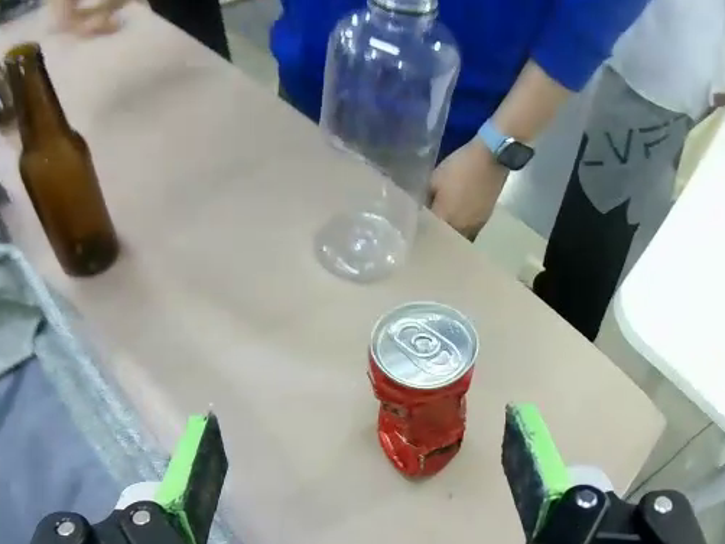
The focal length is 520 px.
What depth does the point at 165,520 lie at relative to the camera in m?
0.088

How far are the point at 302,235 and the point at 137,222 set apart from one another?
14.5 cm

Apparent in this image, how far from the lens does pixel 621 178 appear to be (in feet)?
3.603

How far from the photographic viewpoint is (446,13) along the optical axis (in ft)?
1.569

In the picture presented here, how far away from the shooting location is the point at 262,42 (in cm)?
221.1

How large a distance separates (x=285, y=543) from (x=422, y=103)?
27.4 cm

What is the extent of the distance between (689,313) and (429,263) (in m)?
0.274

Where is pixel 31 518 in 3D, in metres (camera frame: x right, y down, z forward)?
(-0.205, 0.153, 0.253)

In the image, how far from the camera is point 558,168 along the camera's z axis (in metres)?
1.868

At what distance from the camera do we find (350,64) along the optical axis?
0.283 meters

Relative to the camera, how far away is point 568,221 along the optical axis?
1.299 meters

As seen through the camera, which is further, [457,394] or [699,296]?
[699,296]

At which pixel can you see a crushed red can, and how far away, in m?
(423,387), 0.228 m

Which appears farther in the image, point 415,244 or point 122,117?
point 122,117

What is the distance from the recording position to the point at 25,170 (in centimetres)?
29.6

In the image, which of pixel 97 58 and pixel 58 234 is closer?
pixel 58 234

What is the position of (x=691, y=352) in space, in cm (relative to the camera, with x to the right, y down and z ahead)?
(30.8, 7.4, 42.0)

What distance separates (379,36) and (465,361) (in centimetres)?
18.1
